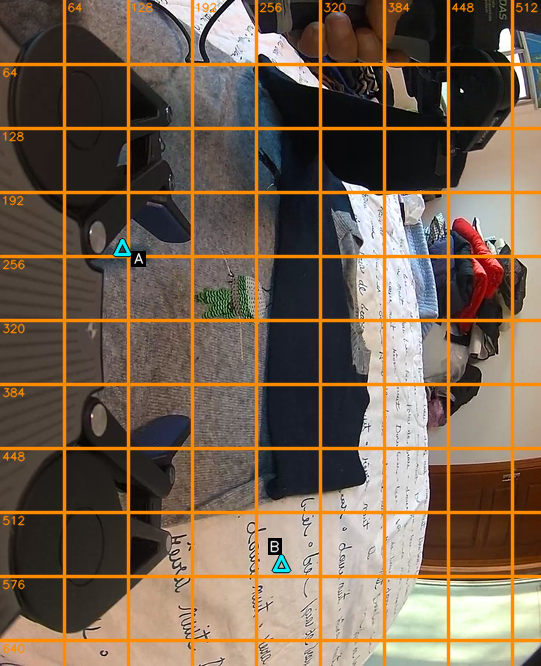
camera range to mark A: 15 centimetres
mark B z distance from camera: 20 centimetres
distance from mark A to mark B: 26 centimetres
